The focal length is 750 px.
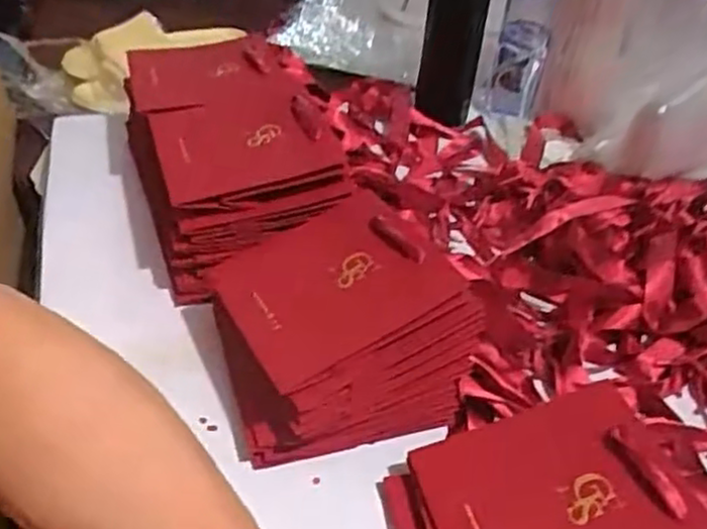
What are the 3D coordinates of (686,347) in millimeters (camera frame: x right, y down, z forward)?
(253, 63, 570)

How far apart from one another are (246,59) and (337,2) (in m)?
0.533

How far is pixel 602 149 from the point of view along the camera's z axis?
0.752 m

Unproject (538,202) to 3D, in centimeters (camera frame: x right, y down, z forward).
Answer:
(17.4, -5.8, 70.5)

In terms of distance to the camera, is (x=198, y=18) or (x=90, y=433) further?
(x=198, y=18)

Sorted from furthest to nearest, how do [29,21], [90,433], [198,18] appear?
1. [29,21]
2. [198,18]
3. [90,433]

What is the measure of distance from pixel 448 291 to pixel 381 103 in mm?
443

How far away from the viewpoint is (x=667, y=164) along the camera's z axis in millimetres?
718

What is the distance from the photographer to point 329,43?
114.5 cm

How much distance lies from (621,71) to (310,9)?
2.023 feet

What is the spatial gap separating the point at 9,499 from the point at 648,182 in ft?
1.984

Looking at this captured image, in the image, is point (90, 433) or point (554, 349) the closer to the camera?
point (90, 433)

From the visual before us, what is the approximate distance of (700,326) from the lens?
57.3cm

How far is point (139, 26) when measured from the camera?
1.070 m

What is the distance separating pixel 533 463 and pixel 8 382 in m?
0.307

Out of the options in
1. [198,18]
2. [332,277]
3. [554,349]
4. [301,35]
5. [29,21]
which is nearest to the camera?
[332,277]

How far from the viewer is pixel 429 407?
51.1 centimetres

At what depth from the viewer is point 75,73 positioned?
1.042m

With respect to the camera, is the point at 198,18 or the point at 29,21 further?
the point at 29,21

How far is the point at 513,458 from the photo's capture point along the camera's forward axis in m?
0.455

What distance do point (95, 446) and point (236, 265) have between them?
0.306 metres

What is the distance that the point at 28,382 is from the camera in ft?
0.859

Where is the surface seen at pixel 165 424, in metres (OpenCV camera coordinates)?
(-0.071, 0.061, 0.284)
